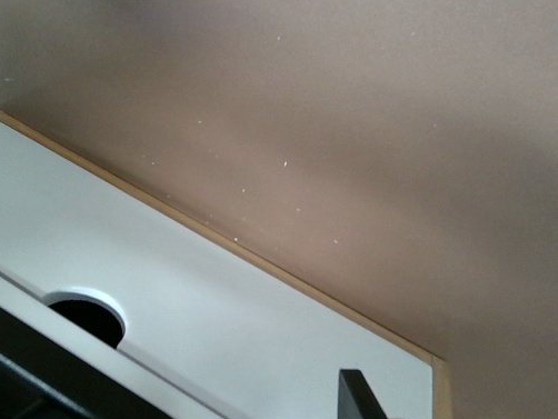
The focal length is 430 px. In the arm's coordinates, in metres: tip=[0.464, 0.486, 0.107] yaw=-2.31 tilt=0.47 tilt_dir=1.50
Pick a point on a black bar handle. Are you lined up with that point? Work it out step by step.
Black bar handle: pixel (19, 387)
Going straight down, the gripper lands at: (215, 377)
Error right in the image ≈ -0.042 m
Error up in the image ≈ 0.024 m (measured parallel to the ground, though from here the point appears below the landing spot)
Image right, in the arm's axes = (cos(yaw), sin(yaw)) = (cos(-2.31), sin(-2.31)) = (-0.674, -0.739)
Image up, in the arm's axes = (-sin(yaw), cos(yaw)) = (0.739, -0.674)
Move = error right × image right + error up × image up = -0.042 × (-0.674, -0.739) + 0.024 × (0.739, -0.674) = (0.046, 0.015) m
Target = tip + move = (0.464, 0.486) + (0.046, 0.015) = (0.510, 0.501) m
Distance to move = √(0.046² + 0.015²) = 0.048 m
Lined up (within 0.02 m)? 0.048 ≥ 0.02, so no
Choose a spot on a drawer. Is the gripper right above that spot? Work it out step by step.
Drawer: pixel (218, 318)
Going straight down, the gripper lands at: (215, 377)
Error right in the image ≈ -0.017 m
Error up in the image ≈ -0.003 m
Image right, in the arm's axes = (cos(yaw), sin(yaw)) = (cos(-2.31), sin(-2.31)) = (-0.674, -0.739)
Image up, in the arm's axes = (-sin(yaw), cos(yaw)) = (0.739, -0.674)
Move = error right × image right + error up × image up = -0.017 × (-0.674, -0.739) + (-0.003) × (0.739, -0.674) = (0.009, 0.015) m
Target = tip + move = (0.464, 0.486) + (0.009, 0.015) = (0.473, 0.501) m
Distance to move = √(0.009² + 0.015²) = 0.017 m
Lined up (within 0.02 m)? 0.017 < 0.02, so yes
